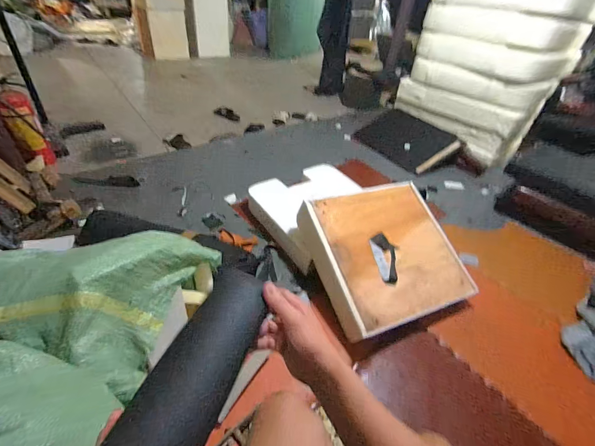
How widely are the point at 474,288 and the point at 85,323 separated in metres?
1.201

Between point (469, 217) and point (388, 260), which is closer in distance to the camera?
point (388, 260)

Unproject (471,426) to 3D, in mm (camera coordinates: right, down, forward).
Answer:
(539, 630, 925)

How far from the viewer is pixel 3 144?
147.7cm

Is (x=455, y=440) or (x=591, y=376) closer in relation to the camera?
(x=455, y=440)

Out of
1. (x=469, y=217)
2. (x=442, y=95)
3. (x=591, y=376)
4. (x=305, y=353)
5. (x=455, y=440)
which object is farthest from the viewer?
(x=442, y=95)

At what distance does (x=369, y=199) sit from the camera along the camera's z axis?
1.207 meters

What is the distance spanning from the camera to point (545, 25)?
65.94 inches

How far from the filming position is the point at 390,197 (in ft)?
4.047

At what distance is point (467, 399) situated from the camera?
952 millimetres

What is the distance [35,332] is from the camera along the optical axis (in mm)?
577

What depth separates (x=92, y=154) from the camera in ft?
5.851

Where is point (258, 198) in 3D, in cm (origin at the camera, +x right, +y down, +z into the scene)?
(-18.3, -11.4, 142.3)

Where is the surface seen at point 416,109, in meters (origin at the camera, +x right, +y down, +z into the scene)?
(0.895, -0.856, 2.246)

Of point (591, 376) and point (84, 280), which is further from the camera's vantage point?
point (591, 376)

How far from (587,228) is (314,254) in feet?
5.007

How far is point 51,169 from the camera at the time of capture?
1.603 meters

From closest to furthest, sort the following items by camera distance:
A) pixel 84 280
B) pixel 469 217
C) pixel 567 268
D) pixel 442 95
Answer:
pixel 84 280, pixel 567 268, pixel 469 217, pixel 442 95

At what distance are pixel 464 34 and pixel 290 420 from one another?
231.9 cm

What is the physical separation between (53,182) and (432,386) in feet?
6.371

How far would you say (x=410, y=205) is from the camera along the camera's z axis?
1.249 metres

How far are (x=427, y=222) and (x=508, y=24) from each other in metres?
1.467

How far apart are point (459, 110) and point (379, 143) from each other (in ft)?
1.818
